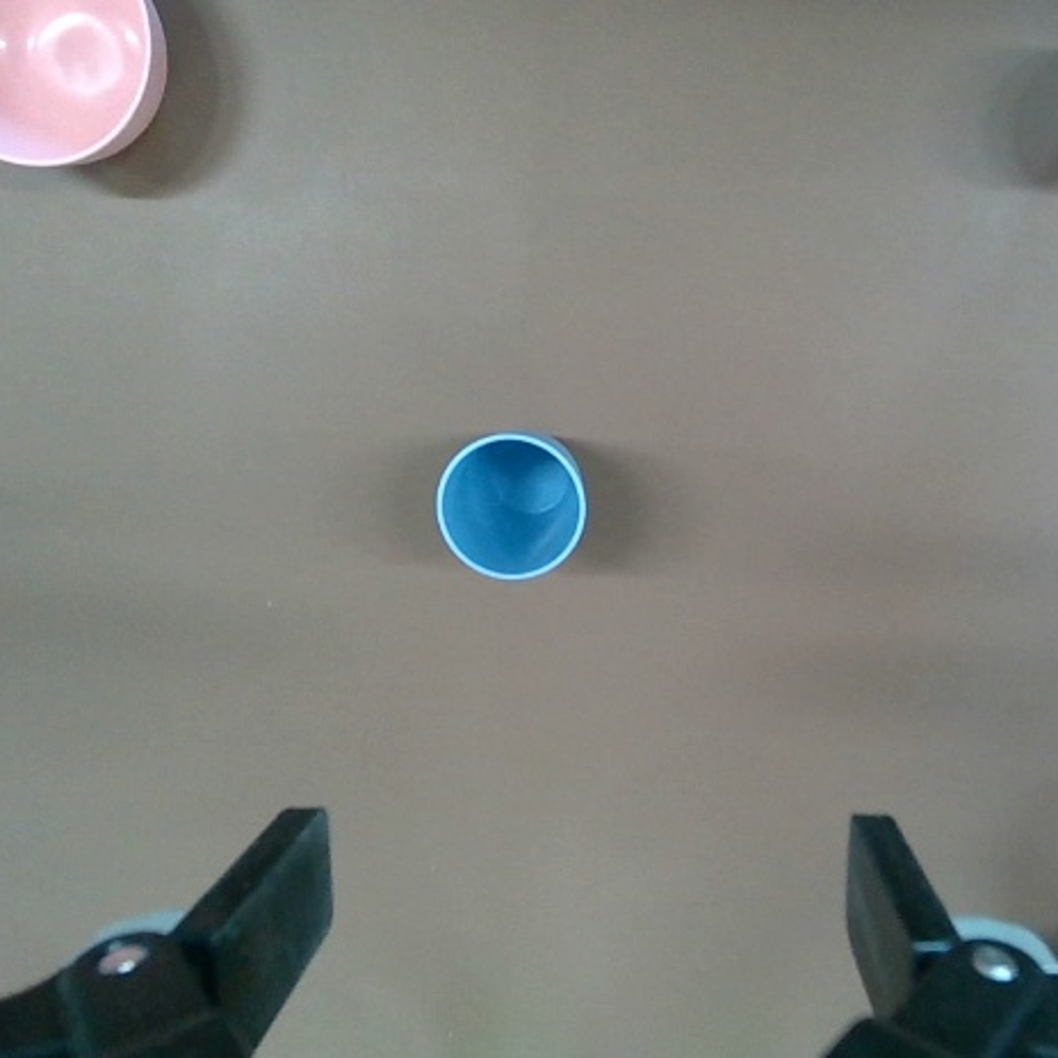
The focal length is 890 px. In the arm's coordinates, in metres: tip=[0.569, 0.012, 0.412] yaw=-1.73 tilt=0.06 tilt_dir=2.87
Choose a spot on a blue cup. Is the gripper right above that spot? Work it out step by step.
Blue cup: at (509, 493)
Spot straight below the gripper: (636, 494)
Gap right in the image ~ -0.082 m
Gap up in the image ~ 0.002 m
Image right, in the arm's axes = (cos(yaw), sin(yaw)) = (cos(-1.73), sin(-1.73)) = (-0.159, -0.987)
Image up, in the arm's axes = (-sin(yaw), cos(yaw)) = (0.987, -0.159)
Move = gap right * image right + gap up * image up = -0.082 * (-0.159, -0.987) + 0.002 * (0.987, -0.159) = (0.015, 0.081) m
Target = tip + move = (0.569, 0.012) + (0.015, 0.081) = (0.584, 0.093) m
Distance to move = sqrt(0.015**2 + 0.081**2) = 0.082 m
Lined up (within 0.02 m)? 0.082 >= 0.02, so no
